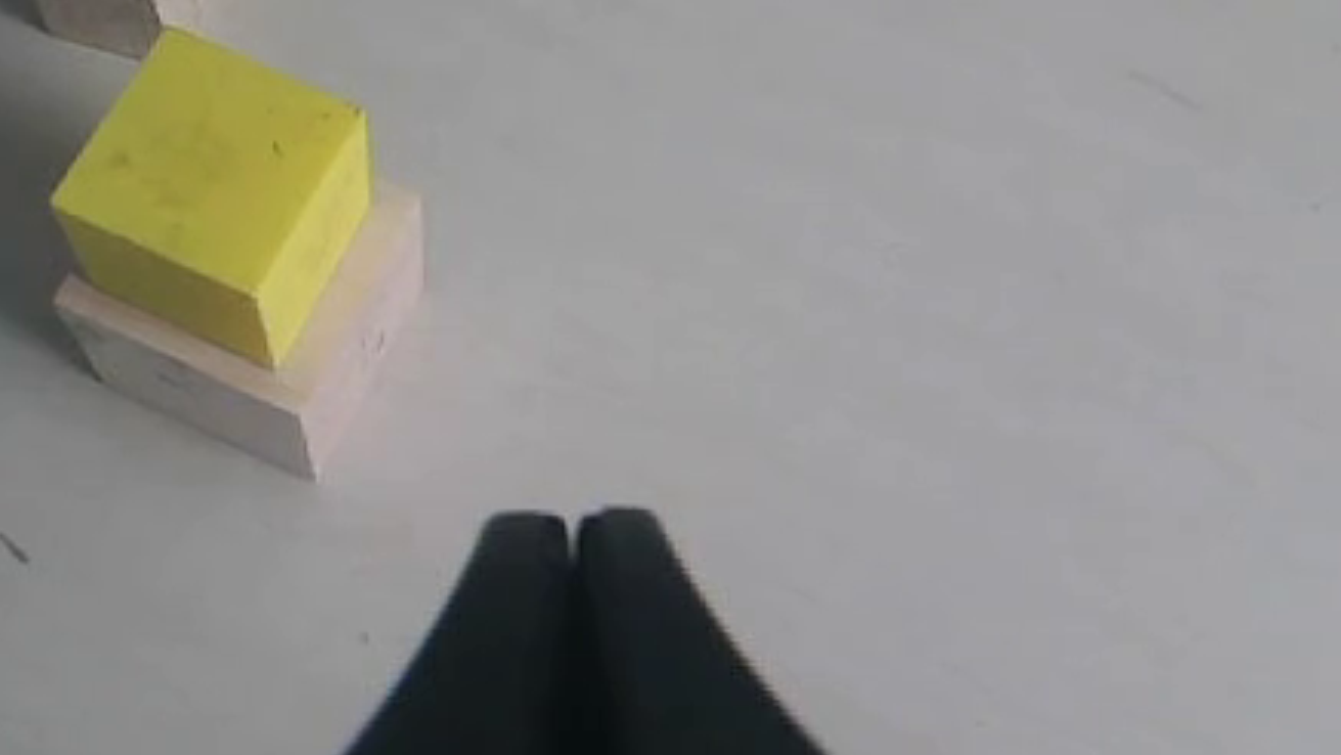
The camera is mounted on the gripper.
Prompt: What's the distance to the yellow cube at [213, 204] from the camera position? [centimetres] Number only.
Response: 39.5

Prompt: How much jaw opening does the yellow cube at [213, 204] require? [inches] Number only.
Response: 3.1

